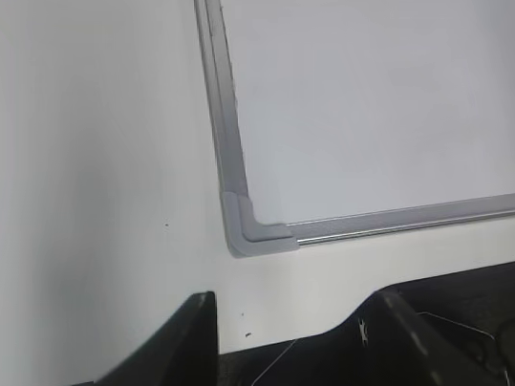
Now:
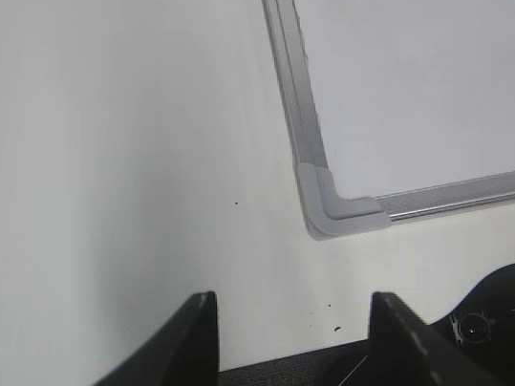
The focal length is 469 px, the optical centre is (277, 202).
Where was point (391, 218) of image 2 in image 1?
[299, 242]
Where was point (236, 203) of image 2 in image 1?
[166, 222]
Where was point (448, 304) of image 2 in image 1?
[340, 316]
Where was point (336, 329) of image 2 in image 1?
[247, 334]
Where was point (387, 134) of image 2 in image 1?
[300, 170]
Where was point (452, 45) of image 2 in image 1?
[358, 100]
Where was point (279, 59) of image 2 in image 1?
[212, 98]
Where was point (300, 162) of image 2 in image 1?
[225, 191]
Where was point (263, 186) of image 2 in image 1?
[191, 209]
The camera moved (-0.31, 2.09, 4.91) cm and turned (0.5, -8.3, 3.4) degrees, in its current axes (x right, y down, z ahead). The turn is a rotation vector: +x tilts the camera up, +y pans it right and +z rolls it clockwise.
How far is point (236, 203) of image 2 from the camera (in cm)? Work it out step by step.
Match in image 1: (166, 222)
Lens distortion: small
Without the rotation = (166, 222) rotated by (-0.5, 8.3, -3.4) degrees = (237, 230)
Shift in y = 230 − 203 = 27 px
Pixels from centre = 230 − 202 = 28 px
Depth = (focal length × move down − pixels from centre × move ahead) / shift = (469 × 2.09 − 28 × 4.91) / 27 = (980.21 − 137.48) / 27 = 842.73 / 27 = 31.2 cm
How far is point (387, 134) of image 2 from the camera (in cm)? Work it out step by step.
Match in image 1: (300, 170)
Lens distortion: small
Without the rotation = (300, 170) rotated by (-0.5, 8.3, -3.4) degrees = (367, 170)
Shift in y = 170 − 134 = 36 px
Pixels from centre = 170 − 202 = -32 px
Depth = (focal length × move down − pixels from centre × move ahead) / shift = (469 × 2.09 − (-32) × 4.91) / 36 = (980.21 − (-157.12)) / 36 = 1137.33 / 36 = 31.6 cm
